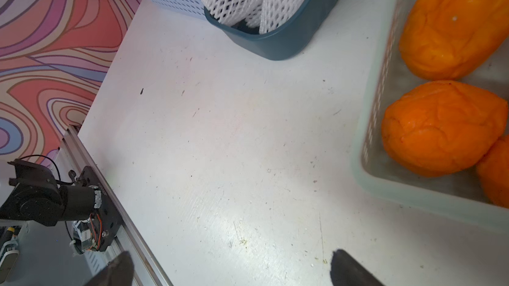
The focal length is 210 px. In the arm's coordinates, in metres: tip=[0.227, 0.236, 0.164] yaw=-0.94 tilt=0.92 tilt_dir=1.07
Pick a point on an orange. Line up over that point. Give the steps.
Orange: pixel (466, 12)
Where the gripper would land: (303, 239)
Gap right in the picture ≈ 0.147 m
Gap up in the picture ≈ 0.157 m
Picture right, in the arm's axes = (cos(yaw), sin(yaw)) = (cos(-0.94), sin(-0.94)) = (0.590, -0.808)
Picture up, in the arm's axes = (-sin(yaw), cos(yaw)) = (0.808, 0.590)
Move = gap right · picture right + gap up · picture up = 0.147 · (0.590, -0.808) + 0.157 · (0.808, 0.590) = (0.214, -0.026) m
New position = tip + move = (0.227, 0.236) + (0.214, -0.026) = (0.441, 0.210) m
Distance to move = √(0.214² + (-0.026)²) = 0.216 m
Lined up to begin with (within 0.02 m)? 0.216 ≥ 0.02, so no
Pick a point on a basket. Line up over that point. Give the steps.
Basket: pixel (442, 196)
Where the gripper would land: (303, 239)
Gap right in the picture ≈ 0.096 m
Gap up in the picture ≈ 0.030 m
Picture right, in the arm's axes = (cos(yaw), sin(yaw)) = (cos(-0.94), sin(-0.94)) = (0.590, -0.808)
Picture up, in the arm's axes = (-sin(yaw), cos(yaw)) = (0.808, 0.590)
Move = gap right · picture right + gap up · picture up = 0.096 · (0.590, -0.808) + 0.030 · (0.808, 0.590) = (0.081, -0.060) m
New position = tip + move = (0.227, 0.236) + (0.081, -0.060) = (0.308, 0.176) m
Distance to move = √(0.081² + (-0.060)²) = 0.101 m
Lined up to begin with (within 0.02 m)? 0.101 ≥ 0.02, so no
